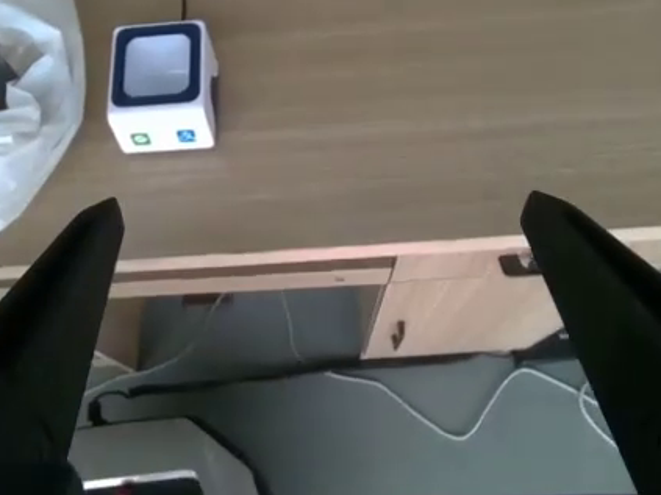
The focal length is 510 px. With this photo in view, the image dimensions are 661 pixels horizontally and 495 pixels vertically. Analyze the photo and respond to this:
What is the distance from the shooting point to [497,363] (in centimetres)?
115.2

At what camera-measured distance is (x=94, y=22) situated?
578 millimetres

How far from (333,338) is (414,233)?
2.356 feet

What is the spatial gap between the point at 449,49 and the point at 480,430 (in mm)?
815

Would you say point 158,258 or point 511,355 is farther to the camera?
point 511,355

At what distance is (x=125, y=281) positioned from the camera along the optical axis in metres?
0.559

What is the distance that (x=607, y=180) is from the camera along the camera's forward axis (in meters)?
0.501

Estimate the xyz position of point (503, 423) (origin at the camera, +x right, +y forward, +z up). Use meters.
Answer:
(0.355, 1.101, -0.364)

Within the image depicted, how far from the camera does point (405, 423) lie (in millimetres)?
1092

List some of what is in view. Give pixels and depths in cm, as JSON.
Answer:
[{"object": "scanner", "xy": [160, 86], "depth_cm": 46.6}]

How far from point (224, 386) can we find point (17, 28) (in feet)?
2.714

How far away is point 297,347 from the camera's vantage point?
1.143 meters

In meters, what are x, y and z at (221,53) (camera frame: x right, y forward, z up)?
(-0.122, 0.559, 0.217)

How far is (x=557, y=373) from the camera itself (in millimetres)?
1147

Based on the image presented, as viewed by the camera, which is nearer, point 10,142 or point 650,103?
point 10,142

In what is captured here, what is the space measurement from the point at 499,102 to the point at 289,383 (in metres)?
0.769

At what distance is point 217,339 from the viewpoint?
114.3 cm

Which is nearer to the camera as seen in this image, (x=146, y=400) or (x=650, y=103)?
(x=650, y=103)
